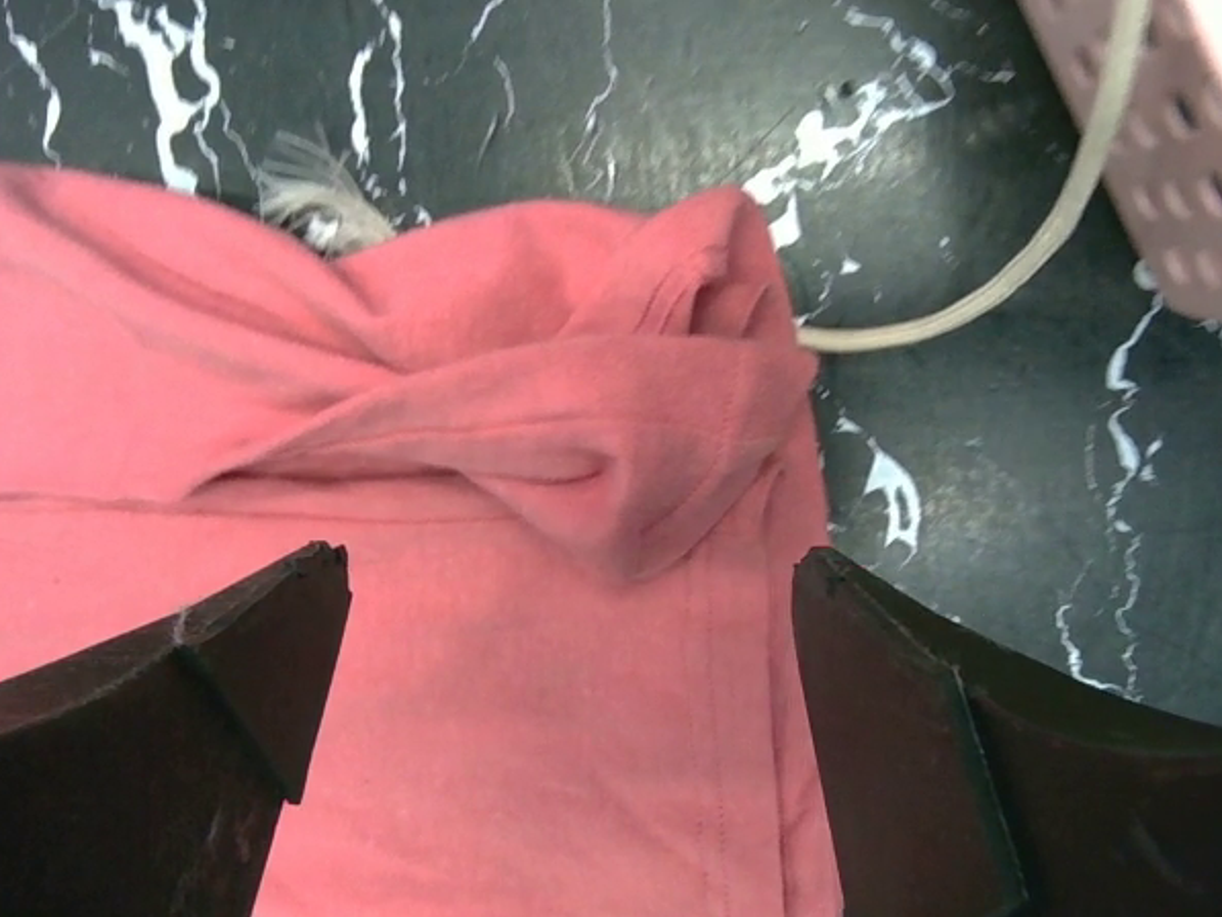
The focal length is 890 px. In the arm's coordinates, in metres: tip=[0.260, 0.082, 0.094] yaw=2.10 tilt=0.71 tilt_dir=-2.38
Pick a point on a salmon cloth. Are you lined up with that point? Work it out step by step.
Salmon cloth: at (86, 400)
Where the gripper would land if it went straight down: (608, 505)
Offset right in the image ≈ -0.150 m
Offset up in the image ≈ 0.016 m
Image right, in the arm's axes = (cos(yaw), sin(yaw)) = (cos(2.10), sin(2.10)) = (-0.505, 0.863)
Image up, in the arm's axes = (-sin(yaw), cos(yaw)) = (-0.863, -0.505)
Move = offset right × image right + offset up × image up = -0.150 × (-0.505, 0.863) + 0.016 × (-0.863, -0.505) = (0.062, -0.138) m
Goal = tip + move = (0.260, 0.082) + (0.062, -0.138) = (0.322, -0.056) m
Distance to move = √(0.062² + (-0.138)²) = 0.151 m
Lined up (within 0.02 m)? 0.151 ≥ 0.02, so no
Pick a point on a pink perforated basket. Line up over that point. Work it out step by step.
Pink perforated basket: at (1212, 185)
Where the gripper would land if it went straight down: (608, 505)
Offset right in the image ≈ 0.106 m
Offset up in the image ≈ 0.062 m
Image right, in the arm's axes = (cos(yaw), sin(yaw)) = (cos(2.10), sin(2.10)) = (-0.505, 0.863)
Image up, in the arm's axes = (-sin(yaw), cos(yaw)) = (-0.863, -0.505)
Move = offset right × image right + offset up × image up = 0.106 × (-0.505, 0.863) + 0.062 × (-0.863, -0.505) = (-0.107, 0.060) m
Goal = tip + move = (0.260, 0.082) + (-0.107, 0.060) = (0.153, 0.142) m
Distance to move = √((-0.107)² + 0.060²) = 0.123 m
Lined up before moving (within 0.02 m)? 0.123 ≥ 0.02, so no
